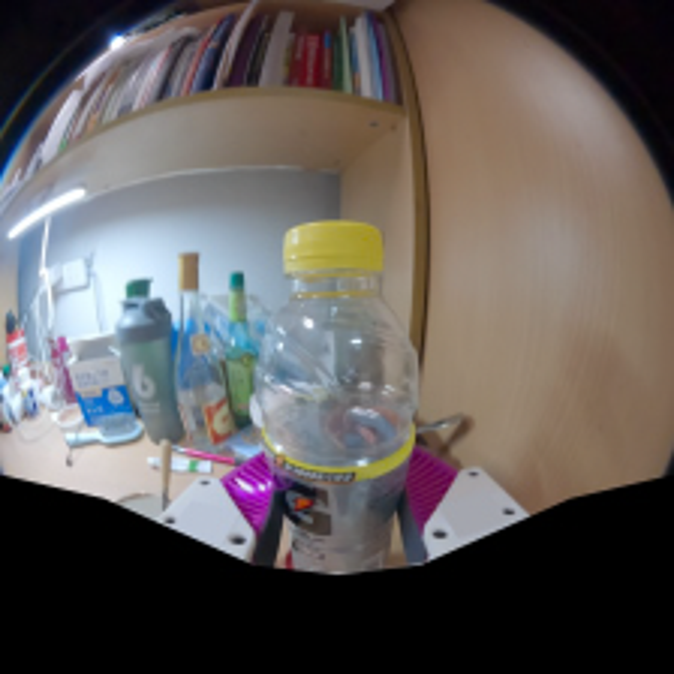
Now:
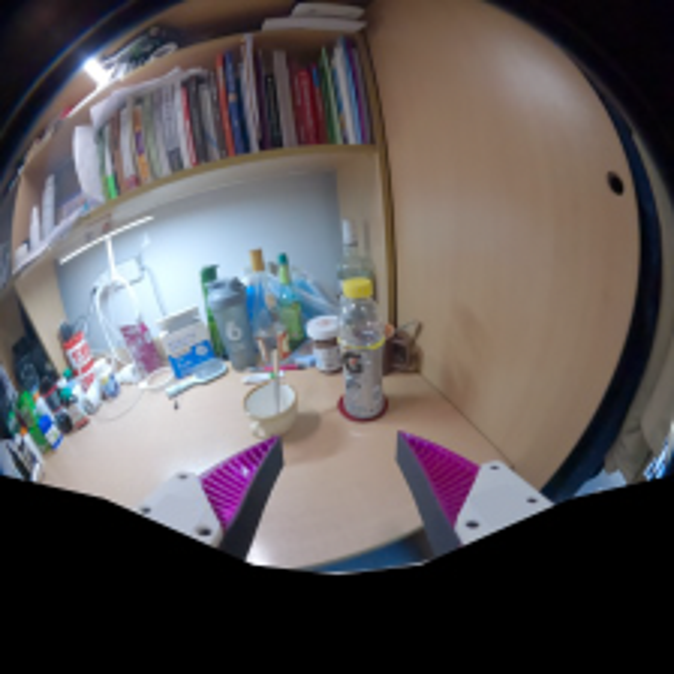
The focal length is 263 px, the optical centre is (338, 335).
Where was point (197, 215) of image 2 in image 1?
[157, 215]
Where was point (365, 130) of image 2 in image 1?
[390, 88]
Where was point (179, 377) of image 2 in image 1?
[87, 424]
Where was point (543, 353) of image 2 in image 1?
out of view
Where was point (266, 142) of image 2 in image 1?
[239, 90]
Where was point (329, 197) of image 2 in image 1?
[330, 216]
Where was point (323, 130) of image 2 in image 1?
[328, 88]
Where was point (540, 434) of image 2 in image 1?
out of view
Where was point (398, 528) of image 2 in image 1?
out of view
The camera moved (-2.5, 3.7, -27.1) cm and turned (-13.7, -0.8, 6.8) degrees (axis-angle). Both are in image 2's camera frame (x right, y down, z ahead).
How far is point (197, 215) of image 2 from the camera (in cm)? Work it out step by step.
In image 1: (157, 215)
Lens distortion: too large to triangulate
Estimated depth: about 66.9 cm
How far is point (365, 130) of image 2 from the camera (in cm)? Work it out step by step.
In image 1: (390, 88)
Lens distortion: too large to triangulate
Estimated depth: about 40.1 cm
